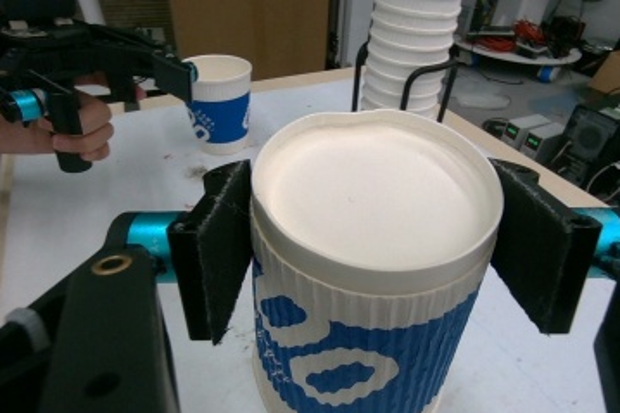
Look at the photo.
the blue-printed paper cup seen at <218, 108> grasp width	6.2 cm
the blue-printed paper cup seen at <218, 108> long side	10.7 cm
